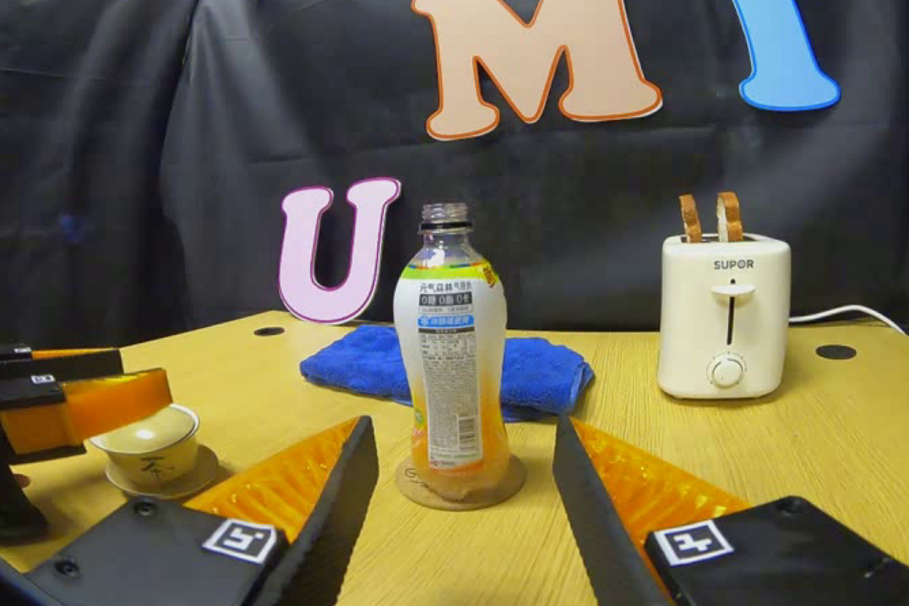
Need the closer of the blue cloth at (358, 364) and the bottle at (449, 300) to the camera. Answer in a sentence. The bottle is the nearer one.
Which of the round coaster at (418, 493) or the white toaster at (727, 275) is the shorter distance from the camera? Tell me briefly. Should be the round coaster.
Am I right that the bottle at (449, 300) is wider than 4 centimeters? yep
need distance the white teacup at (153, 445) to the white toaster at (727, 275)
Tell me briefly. Straight line: 47.7 centimeters.
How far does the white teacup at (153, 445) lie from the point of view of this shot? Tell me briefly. Around 19.1 centimeters.
